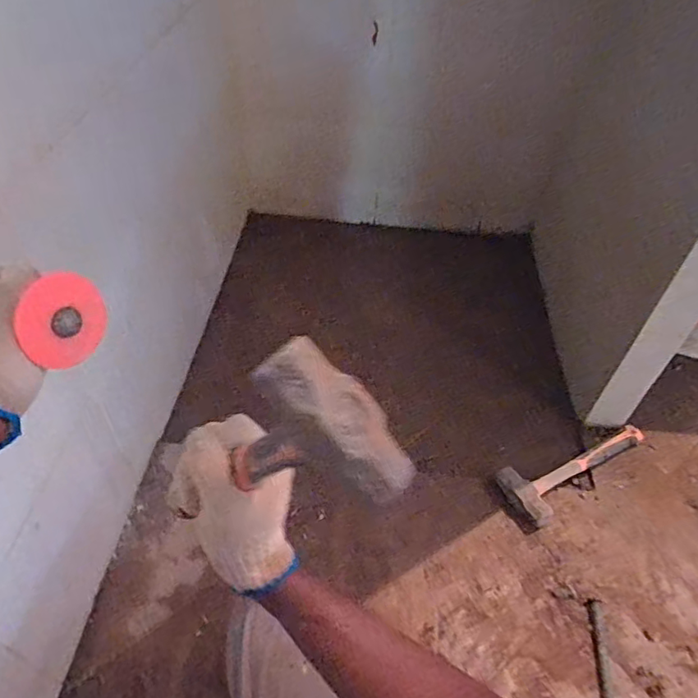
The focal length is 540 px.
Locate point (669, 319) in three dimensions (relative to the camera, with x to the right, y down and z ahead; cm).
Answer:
(54.5, -5.0, 91.3)

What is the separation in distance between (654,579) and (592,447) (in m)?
0.27

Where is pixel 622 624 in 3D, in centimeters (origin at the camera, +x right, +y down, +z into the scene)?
(46.2, 46.6, 90.8)

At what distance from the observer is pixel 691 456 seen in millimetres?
1137

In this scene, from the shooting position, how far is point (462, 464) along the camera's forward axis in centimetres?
109.2

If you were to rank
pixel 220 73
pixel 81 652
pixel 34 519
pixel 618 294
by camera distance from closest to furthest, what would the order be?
pixel 34 519 → pixel 81 652 → pixel 618 294 → pixel 220 73

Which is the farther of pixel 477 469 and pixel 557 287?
pixel 557 287

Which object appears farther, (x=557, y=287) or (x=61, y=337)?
(x=557, y=287)

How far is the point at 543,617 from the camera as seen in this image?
2.995 ft

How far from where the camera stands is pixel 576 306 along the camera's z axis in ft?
3.76

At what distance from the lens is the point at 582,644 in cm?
88.6

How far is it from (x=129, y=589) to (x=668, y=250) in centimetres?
101.9

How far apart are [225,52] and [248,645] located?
128.2 cm

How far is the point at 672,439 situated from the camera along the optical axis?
3.877ft

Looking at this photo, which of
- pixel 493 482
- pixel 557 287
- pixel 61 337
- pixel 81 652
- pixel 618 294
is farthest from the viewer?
pixel 557 287

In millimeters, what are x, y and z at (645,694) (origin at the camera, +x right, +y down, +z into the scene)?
(461, 538, 837)

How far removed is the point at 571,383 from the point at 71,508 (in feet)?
3.41

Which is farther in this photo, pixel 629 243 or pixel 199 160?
pixel 199 160

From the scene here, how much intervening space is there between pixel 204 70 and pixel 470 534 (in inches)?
48.34

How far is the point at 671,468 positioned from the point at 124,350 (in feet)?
3.62

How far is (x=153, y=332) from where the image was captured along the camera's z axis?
42.30 inches

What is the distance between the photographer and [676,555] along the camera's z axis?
1003 millimetres

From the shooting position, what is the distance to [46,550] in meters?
0.74
